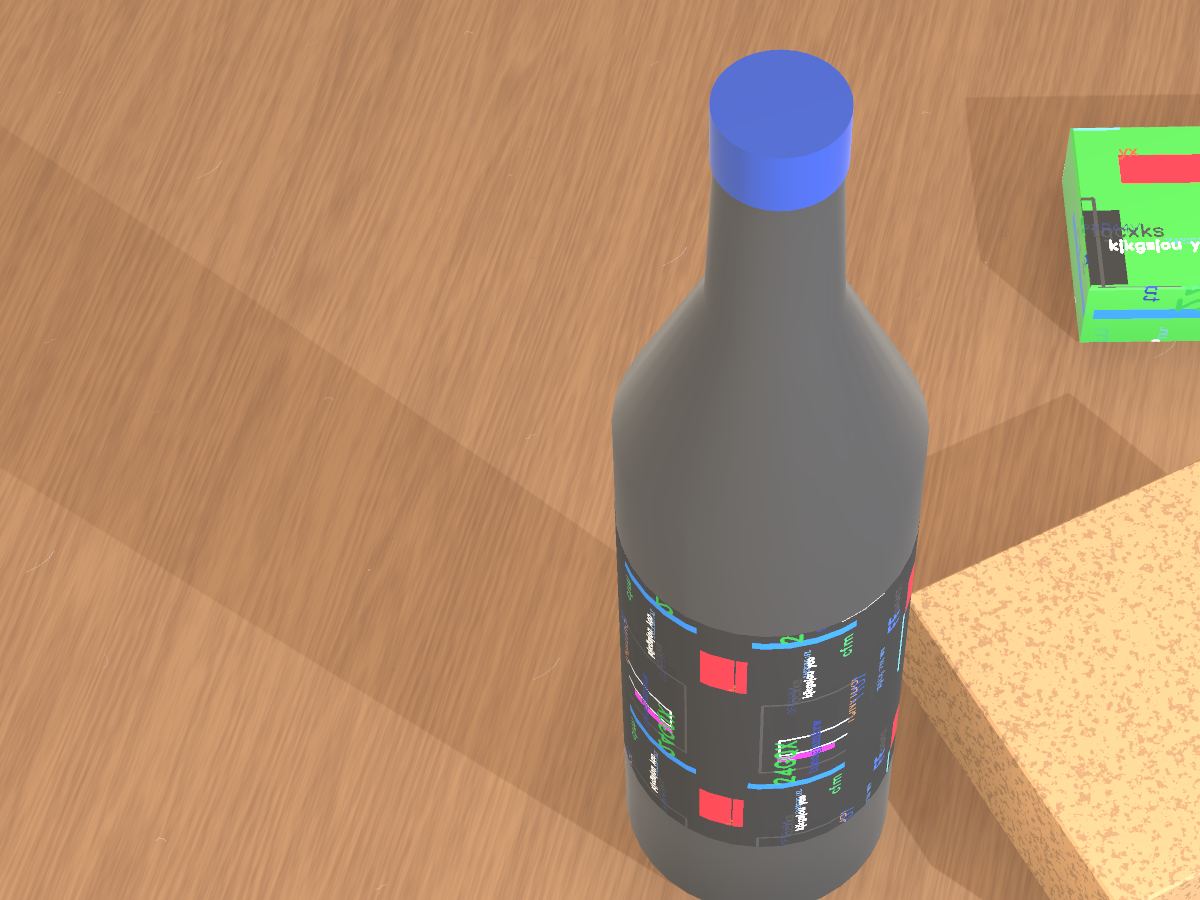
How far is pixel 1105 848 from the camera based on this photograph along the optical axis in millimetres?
807

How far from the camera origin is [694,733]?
77.1cm

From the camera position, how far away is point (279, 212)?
996mm

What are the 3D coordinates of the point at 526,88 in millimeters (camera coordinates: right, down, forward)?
(-25, -124, 1025)

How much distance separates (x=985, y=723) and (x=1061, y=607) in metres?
0.043

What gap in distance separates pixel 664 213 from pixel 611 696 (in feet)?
0.609

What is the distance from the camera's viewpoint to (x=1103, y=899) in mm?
804

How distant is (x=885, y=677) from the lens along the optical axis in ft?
2.521

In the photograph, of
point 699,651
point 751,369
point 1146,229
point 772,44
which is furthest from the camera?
point 772,44

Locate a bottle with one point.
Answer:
[766, 519]

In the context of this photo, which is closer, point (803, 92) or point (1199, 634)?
point (803, 92)

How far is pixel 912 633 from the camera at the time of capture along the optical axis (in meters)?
0.861

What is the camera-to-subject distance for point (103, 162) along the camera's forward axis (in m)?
1.011

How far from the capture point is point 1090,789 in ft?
2.681

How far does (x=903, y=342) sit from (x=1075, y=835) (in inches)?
8.13

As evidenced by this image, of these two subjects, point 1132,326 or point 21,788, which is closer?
point 21,788

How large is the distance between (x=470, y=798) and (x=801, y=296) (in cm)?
26.9

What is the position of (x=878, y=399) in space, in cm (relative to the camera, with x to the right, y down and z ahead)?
(6.4, -1.2, 68.6)
